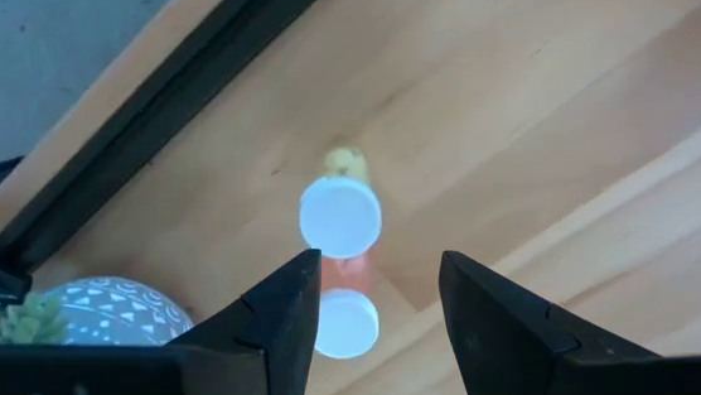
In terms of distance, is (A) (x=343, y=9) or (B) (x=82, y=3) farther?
(B) (x=82, y=3)

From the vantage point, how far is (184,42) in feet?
0.472

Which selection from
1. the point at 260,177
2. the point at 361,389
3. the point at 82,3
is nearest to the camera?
the point at 260,177

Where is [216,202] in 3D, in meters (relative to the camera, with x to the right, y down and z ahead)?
(-0.061, 0.002, 0.184)

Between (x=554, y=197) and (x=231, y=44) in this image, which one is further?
(x=554, y=197)

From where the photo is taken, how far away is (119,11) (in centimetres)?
83.5

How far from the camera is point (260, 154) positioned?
0.581 ft

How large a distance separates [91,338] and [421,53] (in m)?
0.173

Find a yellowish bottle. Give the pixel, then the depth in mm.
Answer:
[341,211], 125 mm

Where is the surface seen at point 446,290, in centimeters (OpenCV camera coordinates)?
(2.3, 2.3, 9.9)

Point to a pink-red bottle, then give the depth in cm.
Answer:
(342, 312), 13.9 cm

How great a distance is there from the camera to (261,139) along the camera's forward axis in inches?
6.87

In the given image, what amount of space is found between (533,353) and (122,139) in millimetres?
164

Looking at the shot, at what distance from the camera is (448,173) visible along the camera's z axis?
0.183 metres

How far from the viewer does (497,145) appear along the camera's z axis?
179 millimetres

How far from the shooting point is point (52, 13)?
834 mm

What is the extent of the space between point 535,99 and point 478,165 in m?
0.036

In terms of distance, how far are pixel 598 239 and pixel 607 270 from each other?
19 mm

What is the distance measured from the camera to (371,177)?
7.18 inches
